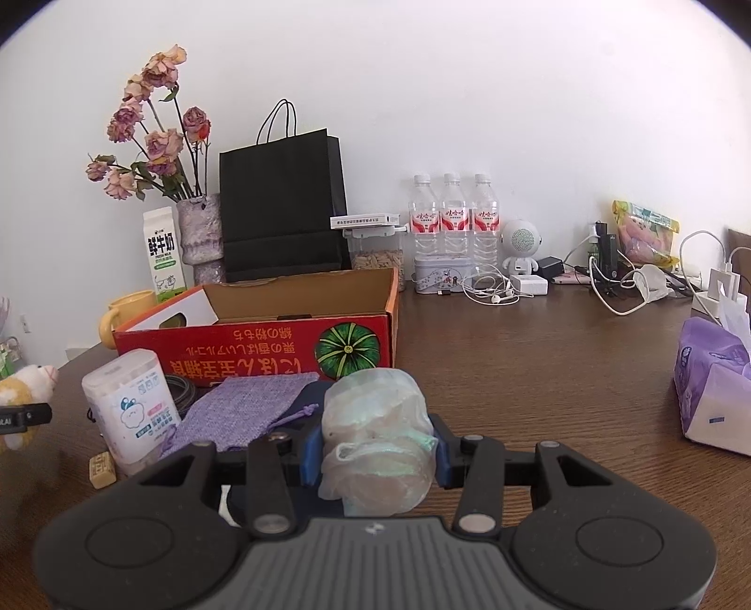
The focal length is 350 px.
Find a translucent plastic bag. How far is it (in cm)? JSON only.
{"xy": [379, 450], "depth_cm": 10.3}
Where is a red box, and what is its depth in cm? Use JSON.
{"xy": [332, 324], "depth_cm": 29.9}
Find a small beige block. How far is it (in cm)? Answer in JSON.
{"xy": [103, 475], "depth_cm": 19.1}
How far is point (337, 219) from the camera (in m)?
0.564
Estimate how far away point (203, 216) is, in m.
0.641
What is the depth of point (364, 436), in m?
0.108
